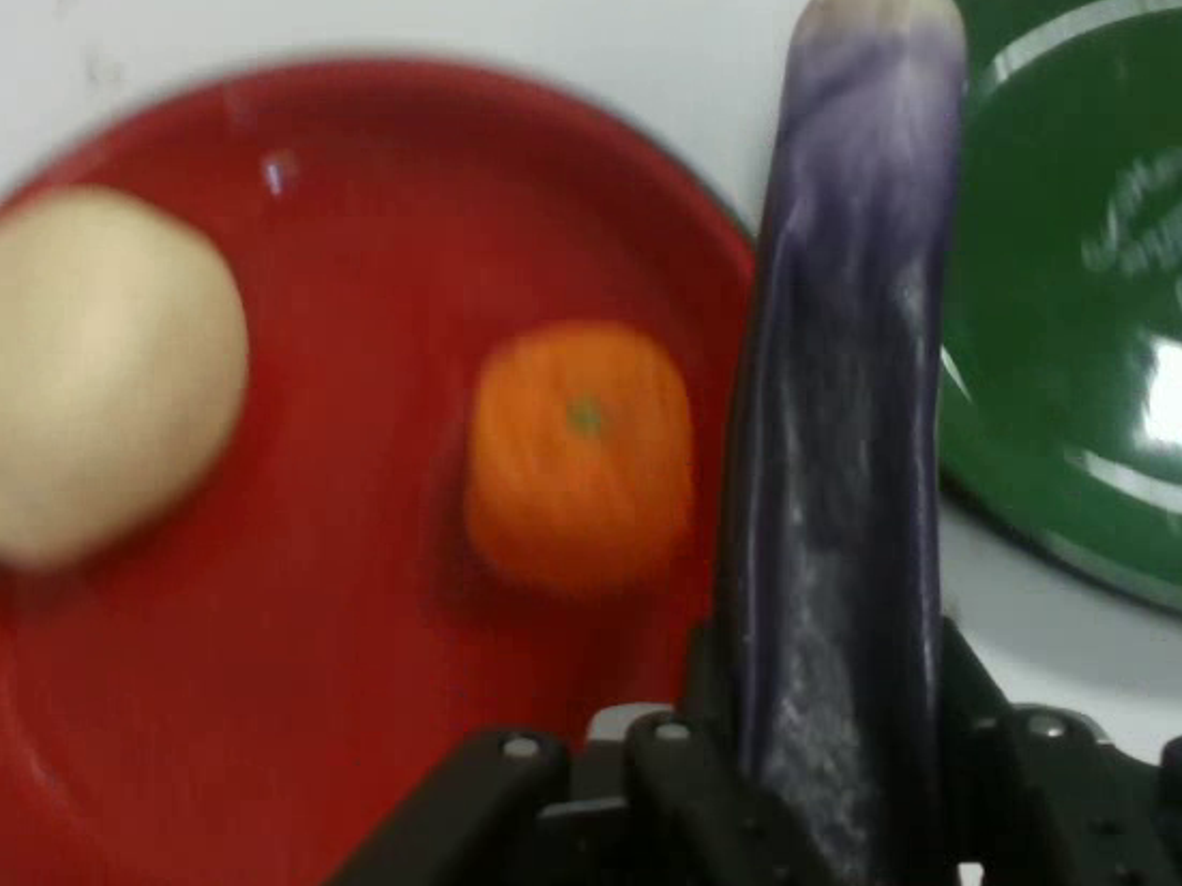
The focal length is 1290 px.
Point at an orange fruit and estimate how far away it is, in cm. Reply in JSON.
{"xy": [578, 460], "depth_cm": 27.9}
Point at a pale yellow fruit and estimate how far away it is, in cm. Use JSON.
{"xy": [78, 372], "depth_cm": 29.5}
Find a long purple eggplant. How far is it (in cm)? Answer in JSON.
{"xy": [848, 415], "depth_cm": 16.6}
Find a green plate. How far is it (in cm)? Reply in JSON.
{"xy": [1114, 245], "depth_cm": 33.5}
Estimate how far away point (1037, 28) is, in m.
0.356
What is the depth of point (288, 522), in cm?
33.9
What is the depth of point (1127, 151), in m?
0.343
